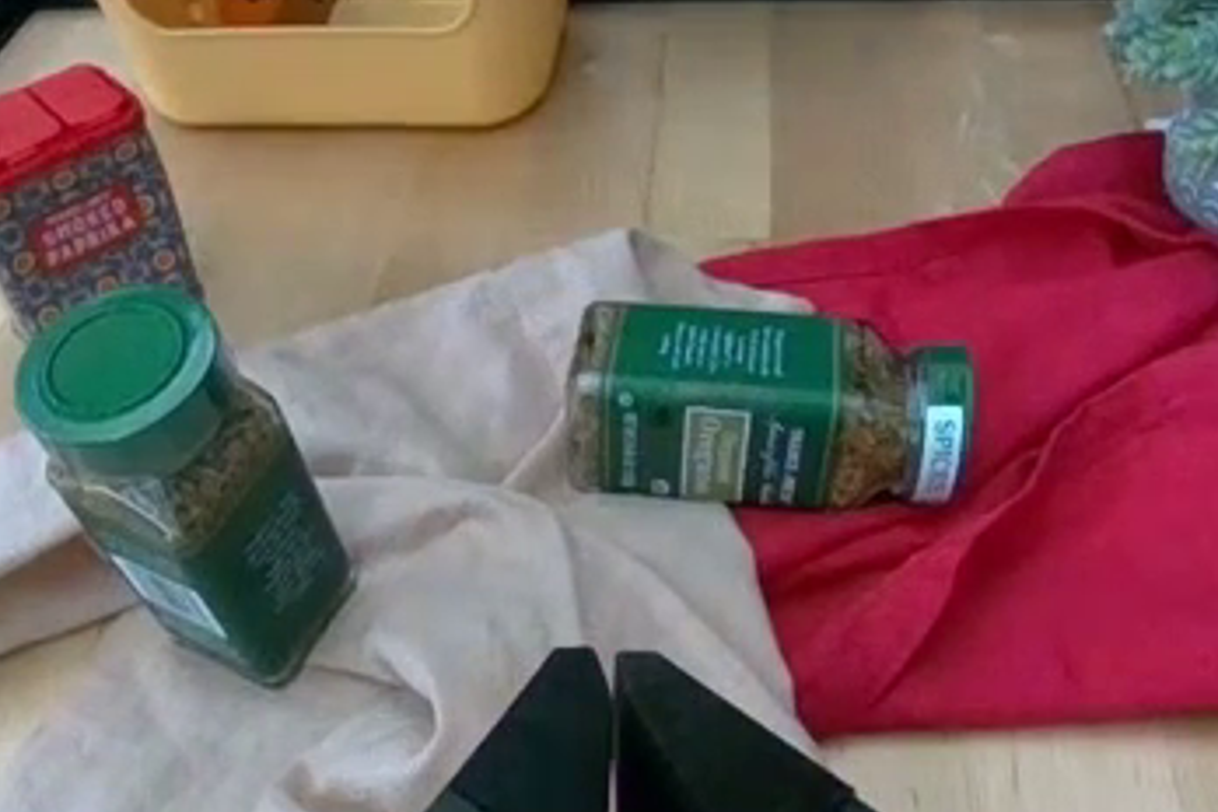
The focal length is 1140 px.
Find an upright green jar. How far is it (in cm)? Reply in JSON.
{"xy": [187, 484], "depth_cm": 24.1}
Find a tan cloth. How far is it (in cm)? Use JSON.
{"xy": [397, 614], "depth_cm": 27.7}
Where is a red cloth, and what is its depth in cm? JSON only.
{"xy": [1163, 460], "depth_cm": 29.3}
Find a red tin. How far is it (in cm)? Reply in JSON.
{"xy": [61, 197], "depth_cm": 37.2}
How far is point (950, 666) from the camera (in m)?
0.279
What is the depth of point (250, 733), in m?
0.297
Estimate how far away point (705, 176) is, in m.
0.451
